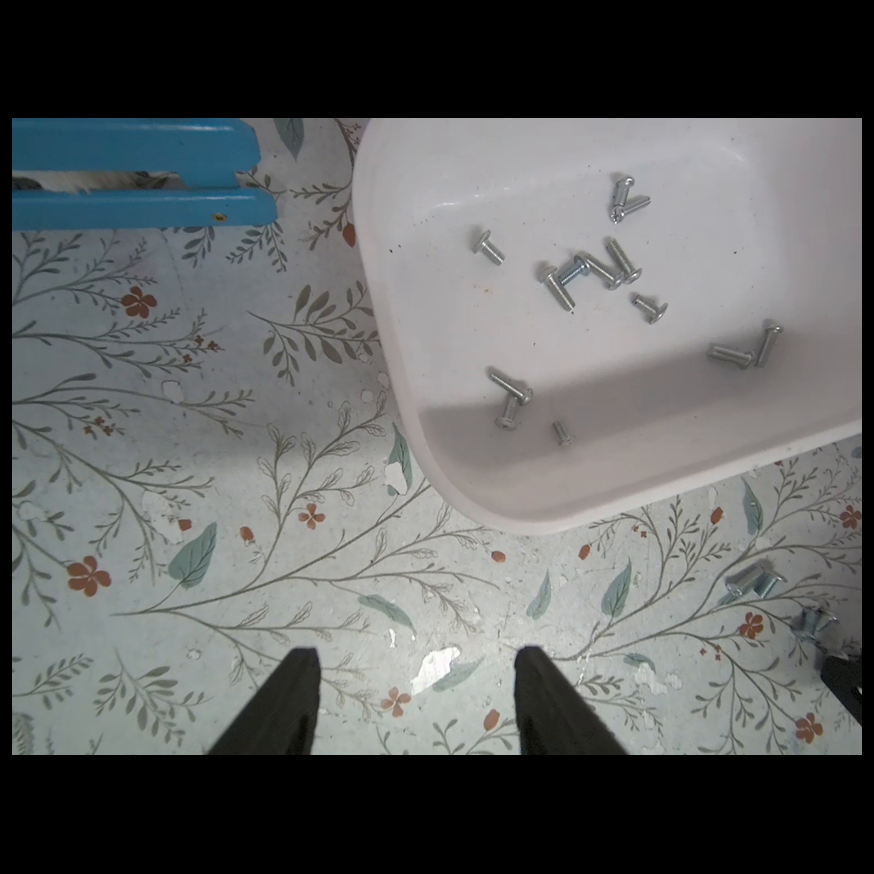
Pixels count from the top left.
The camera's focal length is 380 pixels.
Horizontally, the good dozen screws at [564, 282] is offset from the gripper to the right.
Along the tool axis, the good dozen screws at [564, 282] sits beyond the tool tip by 15.4 cm.
